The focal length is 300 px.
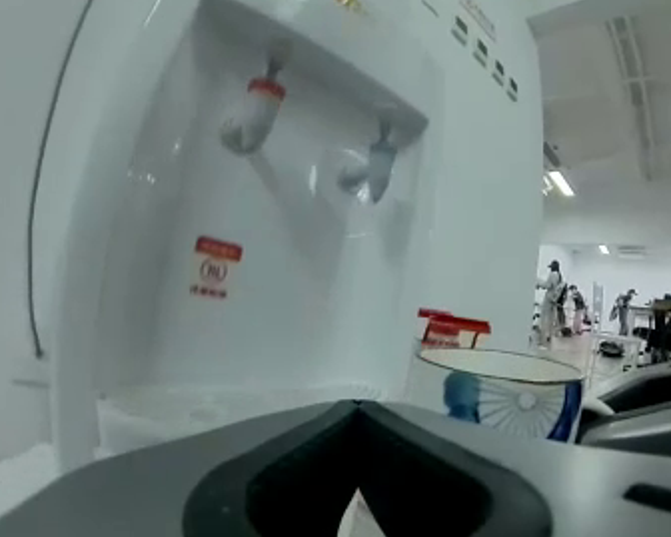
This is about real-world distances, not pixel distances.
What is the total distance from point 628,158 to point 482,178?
524.6 centimetres

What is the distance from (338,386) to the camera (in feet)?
0.902

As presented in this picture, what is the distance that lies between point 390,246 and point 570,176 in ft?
20.488

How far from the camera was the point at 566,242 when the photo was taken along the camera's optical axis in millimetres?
4662

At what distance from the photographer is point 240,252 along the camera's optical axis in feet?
0.737

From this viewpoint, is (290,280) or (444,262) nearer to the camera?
(290,280)

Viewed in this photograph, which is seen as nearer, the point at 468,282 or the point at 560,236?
the point at 468,282

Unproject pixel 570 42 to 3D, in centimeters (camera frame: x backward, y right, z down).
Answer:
(-186.7, 210.8, -205.4)

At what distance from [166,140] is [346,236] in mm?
168

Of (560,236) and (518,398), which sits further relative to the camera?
(560,236)

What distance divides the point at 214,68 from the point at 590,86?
4.152 metres

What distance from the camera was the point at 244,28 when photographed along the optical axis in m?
0.187

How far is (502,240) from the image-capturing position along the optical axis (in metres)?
0.942

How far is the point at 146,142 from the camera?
0.166m

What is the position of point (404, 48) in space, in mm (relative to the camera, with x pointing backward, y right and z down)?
(-259, 68, -224)

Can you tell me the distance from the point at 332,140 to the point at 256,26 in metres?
0.116

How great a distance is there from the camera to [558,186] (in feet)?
14.324

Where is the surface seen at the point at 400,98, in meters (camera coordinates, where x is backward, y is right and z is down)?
(-0.260, 0.061, -0.163)

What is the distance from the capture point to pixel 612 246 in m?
4.121

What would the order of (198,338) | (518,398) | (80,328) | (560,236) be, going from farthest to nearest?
(560,236) > (198,338) > (80,328) > (518,398)

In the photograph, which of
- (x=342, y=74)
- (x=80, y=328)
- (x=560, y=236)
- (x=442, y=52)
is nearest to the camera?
(x=80, y=328)

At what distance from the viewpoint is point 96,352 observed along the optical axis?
0.497 feet

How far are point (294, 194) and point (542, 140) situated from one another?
148.6cm
